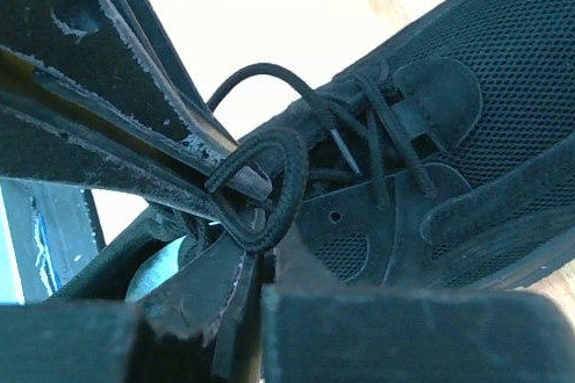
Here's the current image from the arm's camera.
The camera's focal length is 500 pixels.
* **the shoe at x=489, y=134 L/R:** Right
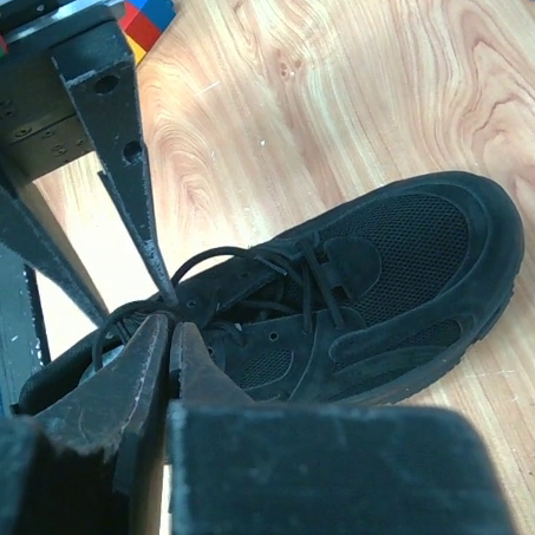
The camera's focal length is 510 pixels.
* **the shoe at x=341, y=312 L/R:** Right
